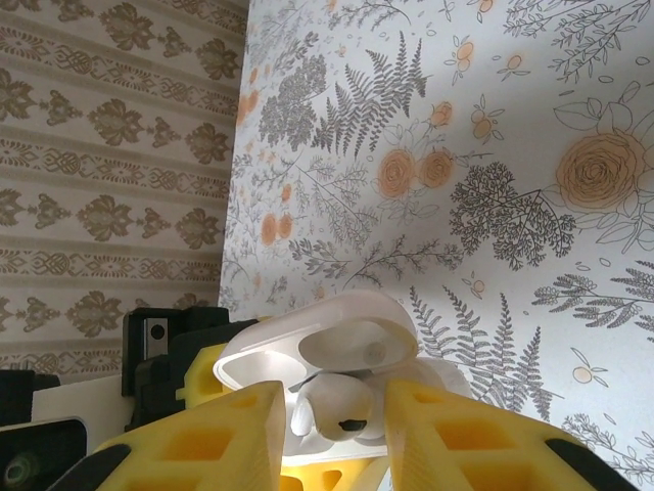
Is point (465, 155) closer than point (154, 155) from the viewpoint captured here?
Yes

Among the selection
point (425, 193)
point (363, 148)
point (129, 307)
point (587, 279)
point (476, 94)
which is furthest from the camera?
point (129, 307)

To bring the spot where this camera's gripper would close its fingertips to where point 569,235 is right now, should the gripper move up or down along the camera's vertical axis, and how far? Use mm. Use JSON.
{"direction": "up", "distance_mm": 41}

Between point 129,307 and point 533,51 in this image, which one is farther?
point 129,307

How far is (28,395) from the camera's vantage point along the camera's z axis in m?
0.121

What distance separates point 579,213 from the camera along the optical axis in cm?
20.8

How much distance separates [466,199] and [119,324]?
552 mm

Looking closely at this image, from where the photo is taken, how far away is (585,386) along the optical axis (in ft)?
0.652

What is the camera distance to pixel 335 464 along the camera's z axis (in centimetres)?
11.0

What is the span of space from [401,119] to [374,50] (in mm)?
82

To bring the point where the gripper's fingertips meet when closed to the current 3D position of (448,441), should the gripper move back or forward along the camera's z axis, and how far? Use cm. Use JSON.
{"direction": "back", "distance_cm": 2.1}

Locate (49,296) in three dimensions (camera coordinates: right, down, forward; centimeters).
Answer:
(-39.0, 7.1, 54.9)

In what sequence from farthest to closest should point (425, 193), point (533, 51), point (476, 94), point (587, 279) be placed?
point (425, 193) → point (476, 94) → point (533, 51) → point (587, 279)

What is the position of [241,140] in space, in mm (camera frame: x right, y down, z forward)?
(-131, -155, 591)

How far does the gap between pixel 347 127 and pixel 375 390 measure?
316 mm

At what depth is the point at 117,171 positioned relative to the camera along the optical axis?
58.8cm

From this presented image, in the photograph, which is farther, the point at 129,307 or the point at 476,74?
the point at 129,307

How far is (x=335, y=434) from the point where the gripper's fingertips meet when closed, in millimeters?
9

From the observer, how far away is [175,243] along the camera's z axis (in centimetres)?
64.2

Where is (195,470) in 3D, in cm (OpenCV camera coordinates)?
(-2.0, 3.3, 5.8)

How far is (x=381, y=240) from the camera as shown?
32.8cm

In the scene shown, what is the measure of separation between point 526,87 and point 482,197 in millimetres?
70

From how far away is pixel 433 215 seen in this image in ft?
0.940

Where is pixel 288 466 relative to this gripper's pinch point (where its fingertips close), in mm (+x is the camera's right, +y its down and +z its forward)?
(-13, 28, 21)

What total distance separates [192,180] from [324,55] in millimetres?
331

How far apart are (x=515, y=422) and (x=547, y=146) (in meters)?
0.201

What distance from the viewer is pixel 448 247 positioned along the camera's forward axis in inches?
10.79
